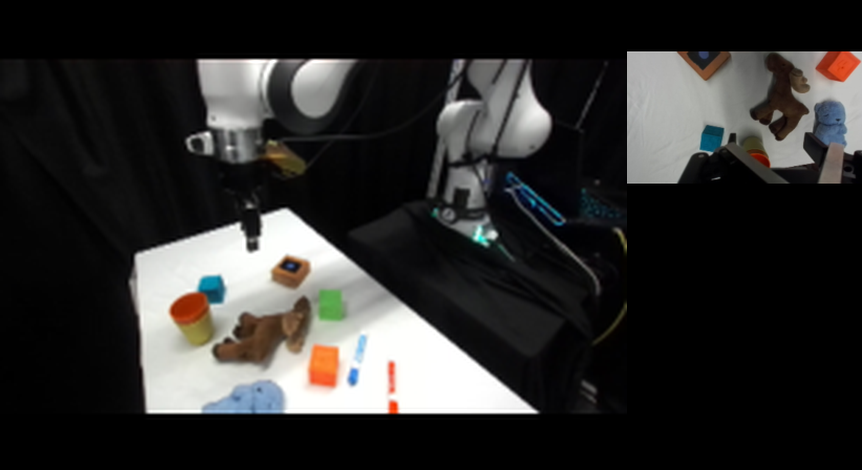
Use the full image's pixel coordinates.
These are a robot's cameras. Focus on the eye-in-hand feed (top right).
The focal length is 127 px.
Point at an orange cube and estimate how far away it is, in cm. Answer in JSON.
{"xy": [838, 65], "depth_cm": 29.2}
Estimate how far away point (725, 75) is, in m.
0.340
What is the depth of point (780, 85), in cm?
30.6
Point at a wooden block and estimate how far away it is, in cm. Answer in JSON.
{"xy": [705, 60], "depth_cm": 29.2}
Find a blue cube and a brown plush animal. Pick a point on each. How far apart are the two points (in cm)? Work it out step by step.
Blue cube: at (712, 138), depth ≈ 35.5 cm
Brown plush animal: at (781, 96), depth ≈ 31.2 cm
Difference in the image plane ≈ 21.1 cm
Depth difference = 35.5 − 31.2 = 4.3 cm
Total distance = √(difference in the image plane² + depth difference²) = √(21.1² + 4.3²) = 21.5 cm
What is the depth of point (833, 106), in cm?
33.9
